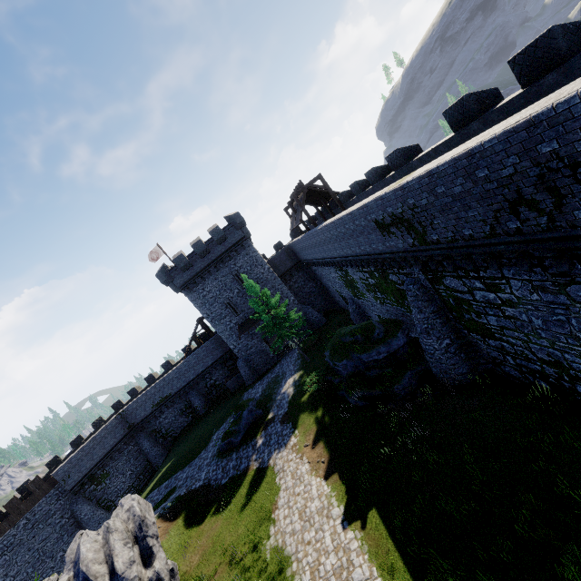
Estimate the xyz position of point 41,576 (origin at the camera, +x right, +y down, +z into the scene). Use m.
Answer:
(-24.27, 27.90, 28.30)

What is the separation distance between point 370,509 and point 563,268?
11669 mm

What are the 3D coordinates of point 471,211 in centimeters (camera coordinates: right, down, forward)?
(488, -214, 782)

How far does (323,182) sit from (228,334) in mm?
20568

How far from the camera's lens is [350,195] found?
24.3m

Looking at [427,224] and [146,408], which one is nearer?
[427,224]

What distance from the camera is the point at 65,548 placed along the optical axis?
30031 millimetres

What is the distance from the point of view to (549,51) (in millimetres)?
7785

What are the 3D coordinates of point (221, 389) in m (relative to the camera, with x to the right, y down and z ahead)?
(-9.22, 13.38, 39.09)

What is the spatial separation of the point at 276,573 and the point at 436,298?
14183 millimetres

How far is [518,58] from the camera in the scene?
8.44m

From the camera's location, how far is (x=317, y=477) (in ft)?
51.8

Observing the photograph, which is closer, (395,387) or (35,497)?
(395,387)

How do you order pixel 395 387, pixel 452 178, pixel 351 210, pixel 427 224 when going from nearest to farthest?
pixel 452 178 → pixel 427 224 → pixel 351 210 → pixel 395 387

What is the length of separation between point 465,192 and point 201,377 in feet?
123

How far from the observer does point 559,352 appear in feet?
30.9

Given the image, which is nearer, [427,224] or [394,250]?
[427,224]

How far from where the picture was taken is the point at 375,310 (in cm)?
2519

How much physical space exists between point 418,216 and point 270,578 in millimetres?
16021

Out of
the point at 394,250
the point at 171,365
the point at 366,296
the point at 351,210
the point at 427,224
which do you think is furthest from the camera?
the point at 171,365

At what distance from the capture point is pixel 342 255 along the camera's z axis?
20.3 m

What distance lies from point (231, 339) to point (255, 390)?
690 cm

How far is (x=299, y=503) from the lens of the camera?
49.1ft
